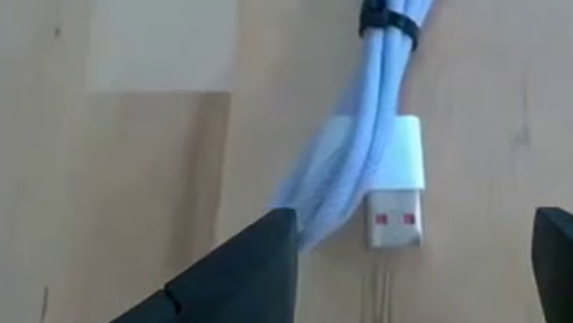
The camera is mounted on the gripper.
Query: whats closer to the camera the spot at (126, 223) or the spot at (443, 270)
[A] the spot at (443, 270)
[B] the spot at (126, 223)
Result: [A]
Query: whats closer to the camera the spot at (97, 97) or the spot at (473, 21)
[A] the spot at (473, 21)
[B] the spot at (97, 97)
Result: [A]
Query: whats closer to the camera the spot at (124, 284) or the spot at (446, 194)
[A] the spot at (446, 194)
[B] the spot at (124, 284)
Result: [A]
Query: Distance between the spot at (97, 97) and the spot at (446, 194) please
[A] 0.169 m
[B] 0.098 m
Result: [B]
